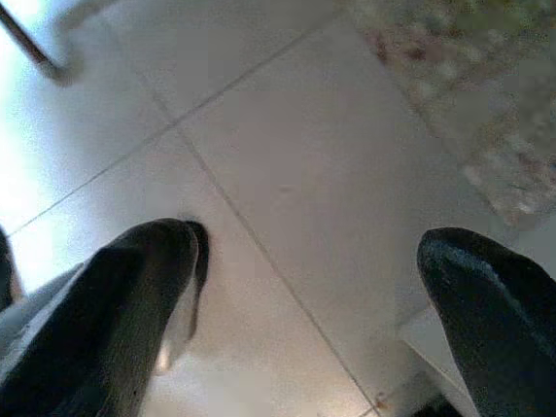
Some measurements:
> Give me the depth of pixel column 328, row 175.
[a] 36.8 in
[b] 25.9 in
b
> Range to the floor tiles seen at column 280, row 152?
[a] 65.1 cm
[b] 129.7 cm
a
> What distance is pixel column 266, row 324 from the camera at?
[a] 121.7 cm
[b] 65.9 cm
b
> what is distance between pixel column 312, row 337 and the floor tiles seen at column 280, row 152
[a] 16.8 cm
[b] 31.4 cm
b
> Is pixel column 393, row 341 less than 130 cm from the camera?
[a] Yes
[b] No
a
